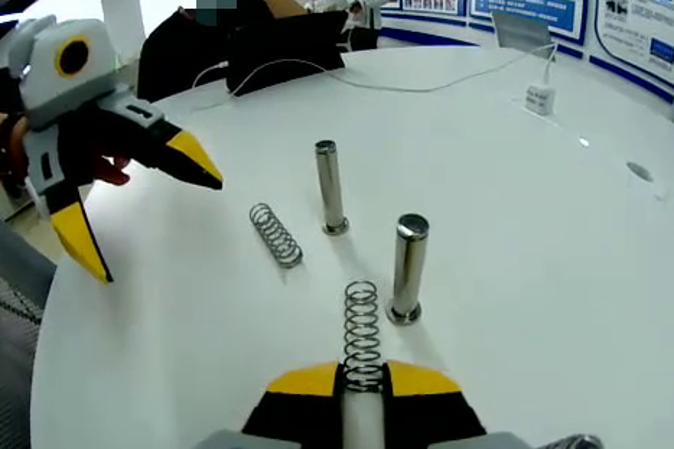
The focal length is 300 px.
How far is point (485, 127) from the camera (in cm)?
30.9
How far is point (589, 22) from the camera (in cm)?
126.3
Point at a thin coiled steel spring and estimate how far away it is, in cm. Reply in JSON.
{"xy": [361, 328], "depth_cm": 13.8}
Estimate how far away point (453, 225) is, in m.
0.190
